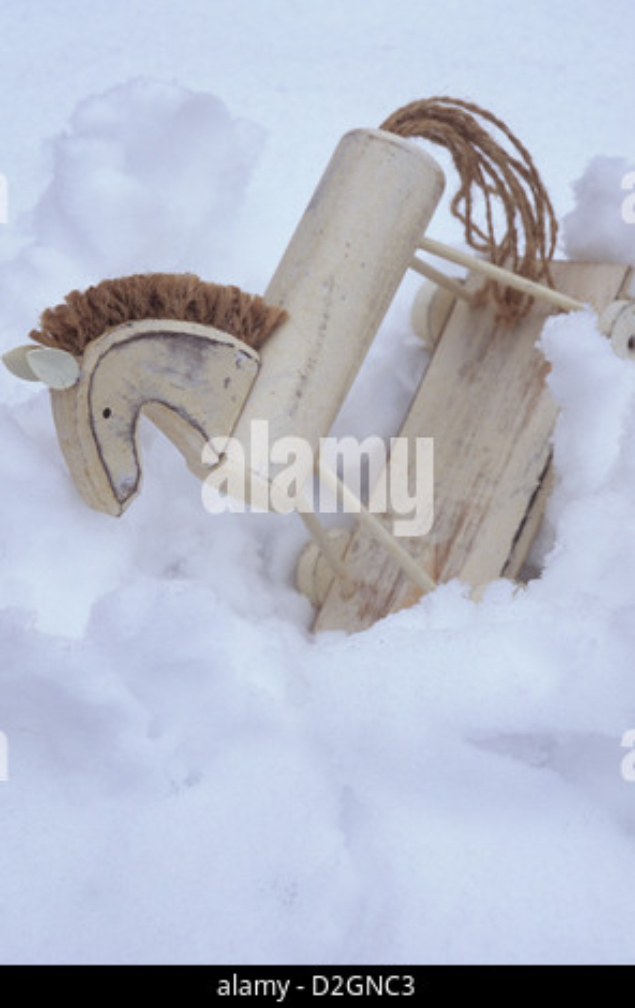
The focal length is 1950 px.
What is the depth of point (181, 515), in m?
0.96
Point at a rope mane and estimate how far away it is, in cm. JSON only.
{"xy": [155, 305], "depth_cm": 84.2}
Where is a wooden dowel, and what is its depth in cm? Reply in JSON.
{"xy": [500, 275], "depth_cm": 94.9}
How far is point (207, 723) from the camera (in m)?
0.80
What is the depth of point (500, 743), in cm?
80.2
